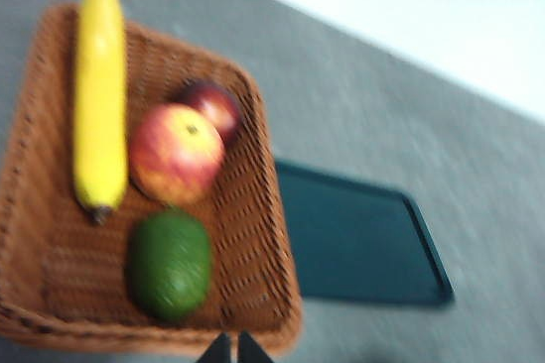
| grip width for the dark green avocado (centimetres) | 5.8 |
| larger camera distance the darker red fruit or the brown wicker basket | darker red fruit |
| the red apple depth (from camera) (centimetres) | 32.3 |
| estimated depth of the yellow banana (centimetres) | 33.3 |
